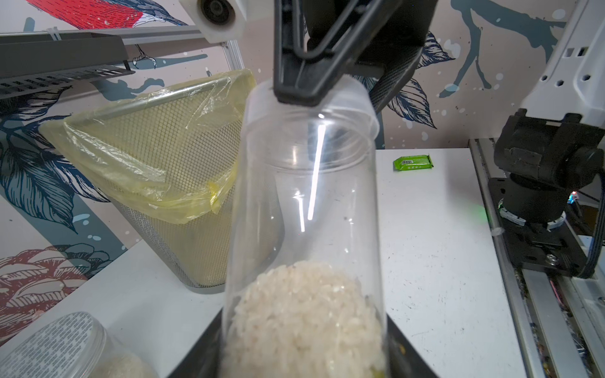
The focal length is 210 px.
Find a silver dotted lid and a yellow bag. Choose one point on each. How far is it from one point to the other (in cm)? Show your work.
Silver dotted lid: at (65, 346), depth: about 18.9 cm
Yellow bag: at (147, 147), depth: about 21.9 cm
Offset in the image plane: about 18.0 cm
Depth offset = 21.9 - 18.9 = 3.0 cm
Total distance = sqrt(offset in the image plane^2 + depth offset^2) = sqrt(18.0^2 + 3.0^2) = 18.2 cm
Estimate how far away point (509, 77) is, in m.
0.47
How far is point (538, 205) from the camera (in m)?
0.29
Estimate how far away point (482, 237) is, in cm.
32.4
